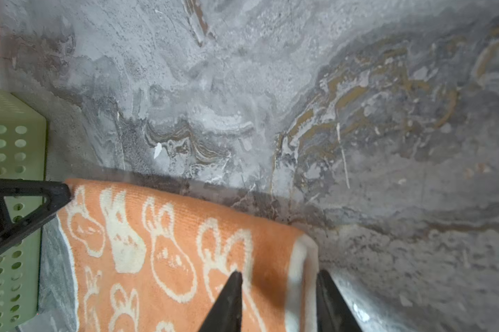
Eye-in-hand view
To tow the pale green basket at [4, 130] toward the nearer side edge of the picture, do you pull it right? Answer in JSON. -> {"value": "no"}
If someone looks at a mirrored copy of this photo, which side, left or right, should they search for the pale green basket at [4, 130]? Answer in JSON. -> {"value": "right"}
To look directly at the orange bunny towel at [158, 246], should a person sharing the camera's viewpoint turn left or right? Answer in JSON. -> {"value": "left"}
